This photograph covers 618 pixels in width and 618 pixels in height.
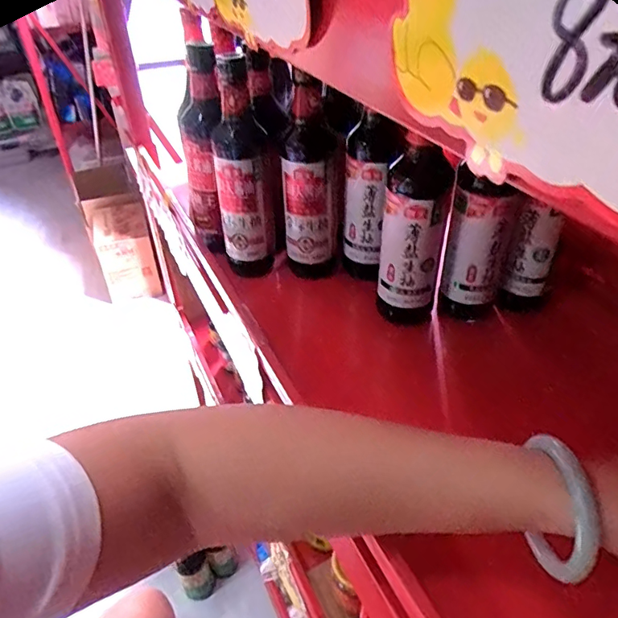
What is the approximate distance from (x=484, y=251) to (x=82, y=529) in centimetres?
42.5

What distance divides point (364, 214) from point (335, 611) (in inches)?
20.49

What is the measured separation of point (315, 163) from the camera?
535 mm

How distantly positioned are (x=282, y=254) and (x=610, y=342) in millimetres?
406

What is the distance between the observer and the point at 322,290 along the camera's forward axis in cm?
66.1

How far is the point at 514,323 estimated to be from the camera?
0.59 m

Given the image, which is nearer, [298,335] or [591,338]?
[591,338]

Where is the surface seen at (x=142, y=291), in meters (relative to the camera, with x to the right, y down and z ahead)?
(-0.664, -0.069, 1.996)

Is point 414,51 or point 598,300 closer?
point 414,51

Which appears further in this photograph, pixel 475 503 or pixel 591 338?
pixel 591 338

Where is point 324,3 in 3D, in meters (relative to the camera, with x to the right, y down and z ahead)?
(0.006, -0.113, 0.185)

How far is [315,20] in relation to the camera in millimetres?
190

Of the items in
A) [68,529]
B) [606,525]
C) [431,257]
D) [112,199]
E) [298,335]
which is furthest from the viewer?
[112,199]

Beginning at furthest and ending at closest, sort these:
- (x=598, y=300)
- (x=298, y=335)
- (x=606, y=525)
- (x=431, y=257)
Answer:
(x=298, y=335) → (x=598, y=300) → (x=431, y=257) → (x=606, y=525)

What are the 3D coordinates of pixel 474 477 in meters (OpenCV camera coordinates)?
(0.093, 0.095, 0.280)

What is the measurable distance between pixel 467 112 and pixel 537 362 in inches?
21.49

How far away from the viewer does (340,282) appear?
2.115ft

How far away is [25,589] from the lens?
202mm

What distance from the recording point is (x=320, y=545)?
693mm

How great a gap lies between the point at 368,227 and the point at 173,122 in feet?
1.60

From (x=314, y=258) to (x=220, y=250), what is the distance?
0.12 m

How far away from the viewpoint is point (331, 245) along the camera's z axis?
0.60 m

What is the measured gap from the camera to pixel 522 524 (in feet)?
0.90
